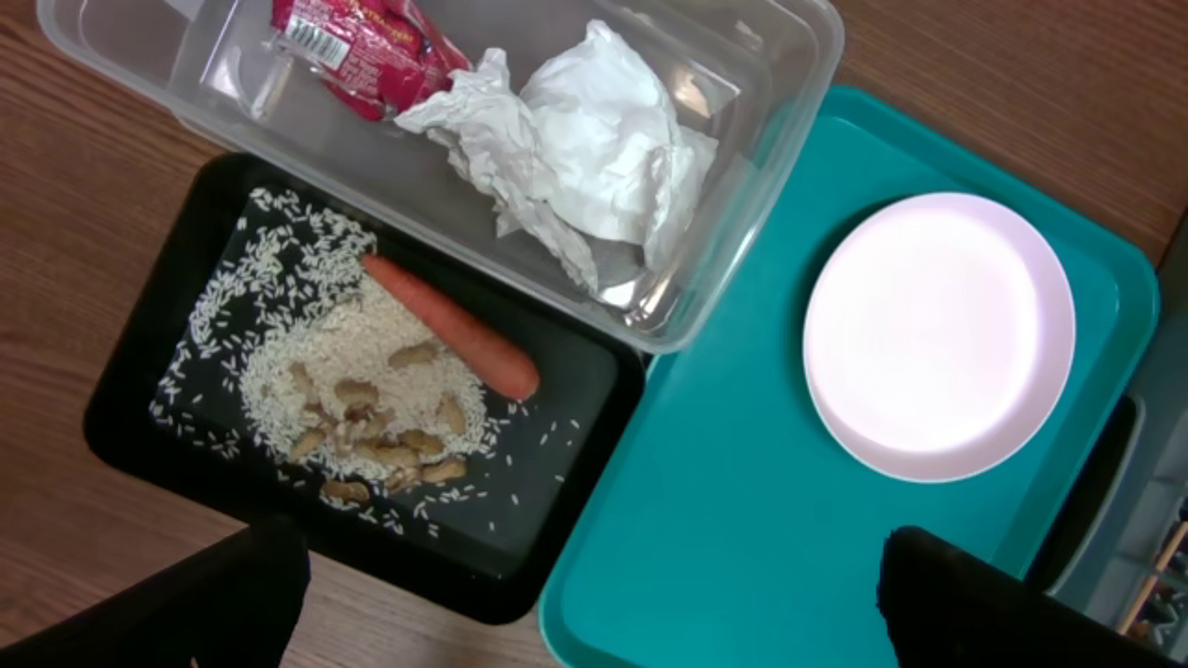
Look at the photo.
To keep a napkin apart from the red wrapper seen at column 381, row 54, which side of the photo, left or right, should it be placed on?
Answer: Right
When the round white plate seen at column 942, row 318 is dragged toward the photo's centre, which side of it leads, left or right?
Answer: Left
